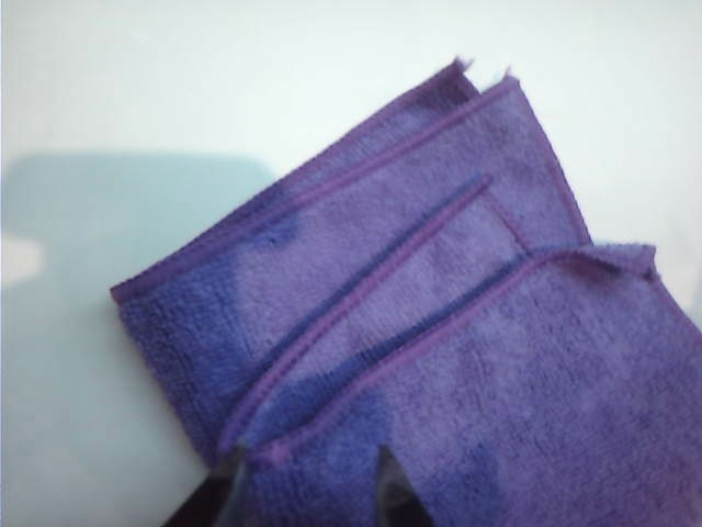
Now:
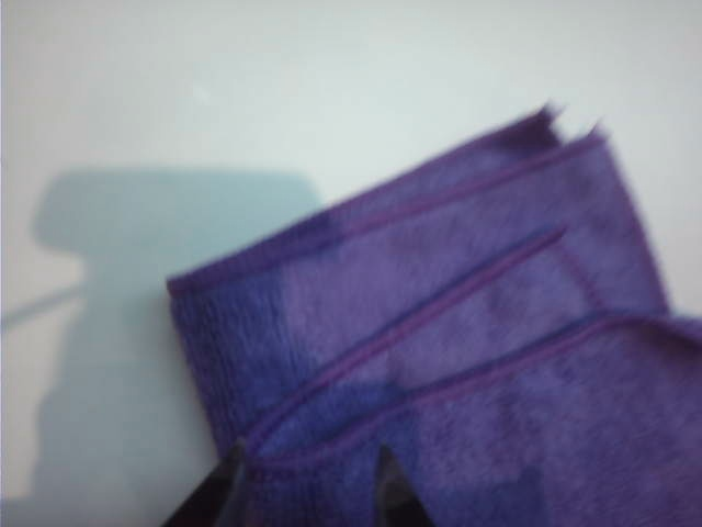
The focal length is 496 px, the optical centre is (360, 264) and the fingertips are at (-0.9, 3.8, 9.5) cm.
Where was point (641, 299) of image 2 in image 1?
[561, 235]
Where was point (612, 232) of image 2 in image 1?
[531, 176]
